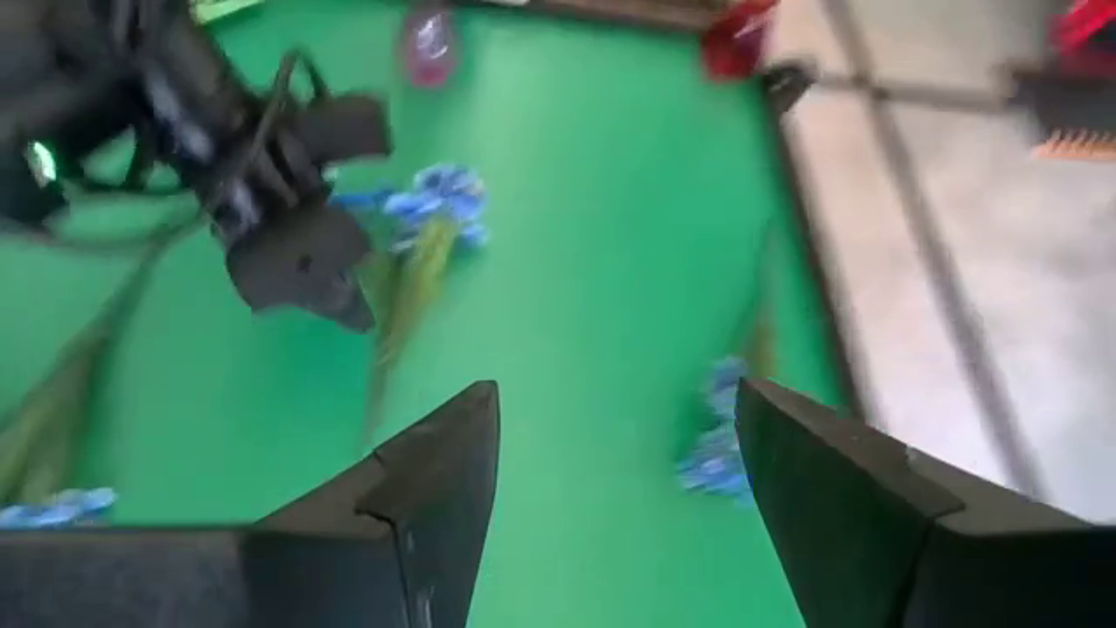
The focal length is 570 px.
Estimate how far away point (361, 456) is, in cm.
41.5
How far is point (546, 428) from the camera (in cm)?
45.6
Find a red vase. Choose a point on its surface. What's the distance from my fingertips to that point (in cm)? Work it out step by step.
Where the fingertips would meet: pixel (610, 406), depth ≈ 10.9 cm
Red vase: pixel (734, 35), depth ≈ 63.3 cm
Forward = object depth − fingertip depth = 63.3 − 10.9 = 52.4 cm
Right of the fingertips ≈ 19.0 cm
Down from the fingertips ≈ -32.5 cm
Straight-line distance = √(forward² + right² + down²) = √(52.4² + 19.0² + (-32.5)²) = 64.5 cm
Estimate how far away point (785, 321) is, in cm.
55.5
